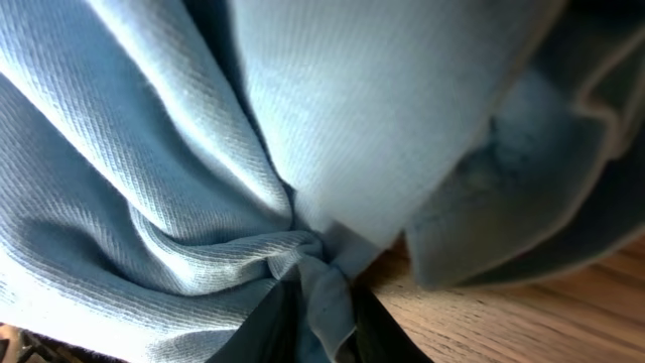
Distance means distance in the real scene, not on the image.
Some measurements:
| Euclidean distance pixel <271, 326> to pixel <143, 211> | 3.8 centimetres |
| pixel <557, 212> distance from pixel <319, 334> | 5.8 centimetres |
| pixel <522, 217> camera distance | 6.4 centimetres |
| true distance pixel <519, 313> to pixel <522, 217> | 3.0 centimetres |
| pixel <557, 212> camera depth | 6.1 centimetres |
